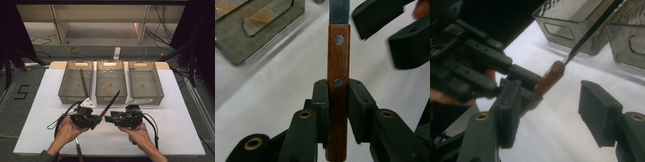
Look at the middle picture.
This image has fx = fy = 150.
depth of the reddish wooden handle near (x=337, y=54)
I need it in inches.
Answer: Around 3.2 in.
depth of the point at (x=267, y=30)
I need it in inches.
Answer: Around 8.0 in.
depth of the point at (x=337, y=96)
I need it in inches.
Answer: Around 3.5 in.
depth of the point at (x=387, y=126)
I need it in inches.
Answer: Around 2.3 in.
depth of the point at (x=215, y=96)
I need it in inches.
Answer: Around 7.2 in.
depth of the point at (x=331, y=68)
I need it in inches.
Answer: Around 3.3 in.
